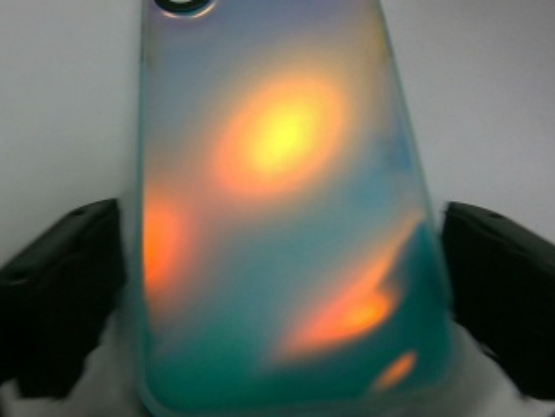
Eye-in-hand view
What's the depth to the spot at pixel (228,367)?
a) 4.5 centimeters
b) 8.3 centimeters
b)

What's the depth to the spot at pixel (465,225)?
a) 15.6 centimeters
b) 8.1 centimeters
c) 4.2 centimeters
b)

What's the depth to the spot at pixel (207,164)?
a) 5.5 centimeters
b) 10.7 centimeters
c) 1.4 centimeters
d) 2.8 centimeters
b)

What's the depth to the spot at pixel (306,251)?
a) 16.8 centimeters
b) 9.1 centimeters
b)

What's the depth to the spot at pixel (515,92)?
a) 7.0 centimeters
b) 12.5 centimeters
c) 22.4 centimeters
b)

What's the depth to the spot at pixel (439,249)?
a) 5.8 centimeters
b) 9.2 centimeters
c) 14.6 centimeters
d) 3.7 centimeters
b)

